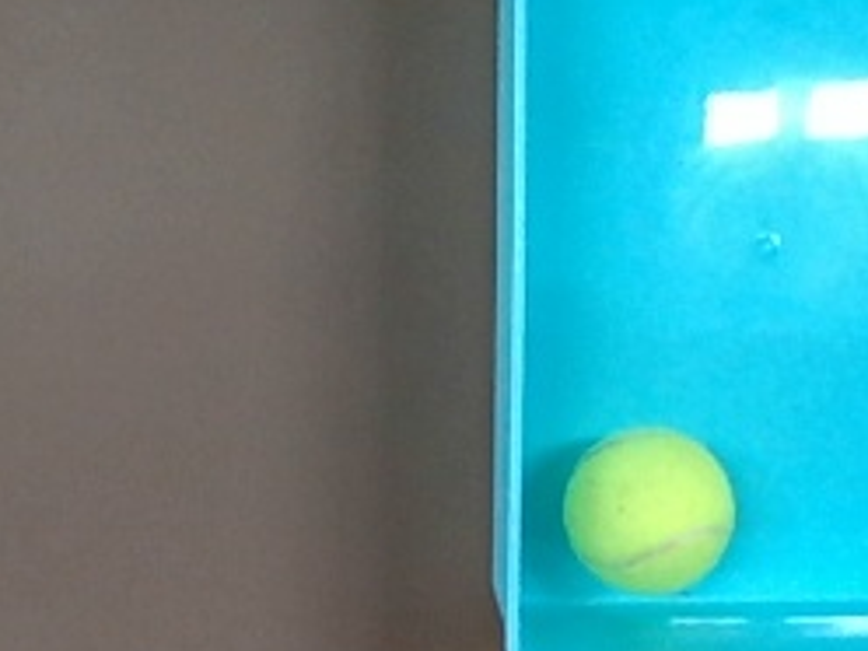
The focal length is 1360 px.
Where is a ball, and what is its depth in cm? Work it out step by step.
Location: (652, 491)
Edges: (565, 511), (733, 511)
Span in the image = 733 - 565 = 168 px
Real span: about 6.4 cm
Distance = focal length * real span / span in the image = 1360 * 6.4 / 168 = 51.8 cm
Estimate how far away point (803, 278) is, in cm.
56.2
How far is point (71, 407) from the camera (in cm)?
57.4
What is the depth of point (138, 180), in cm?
56.1
